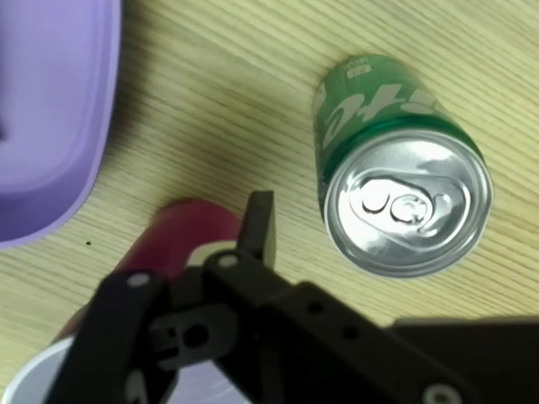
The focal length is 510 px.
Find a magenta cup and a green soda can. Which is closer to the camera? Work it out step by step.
Magenta cup: at (189, 228), depth ~ 23.7 cm
Green soda can: at (405, 185), depth ~ 15.8 cm
Comparison: 15.8 < 23.7
Answer: green soda can
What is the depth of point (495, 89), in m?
0.26
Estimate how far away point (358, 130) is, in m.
0.16
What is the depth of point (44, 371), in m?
0.16
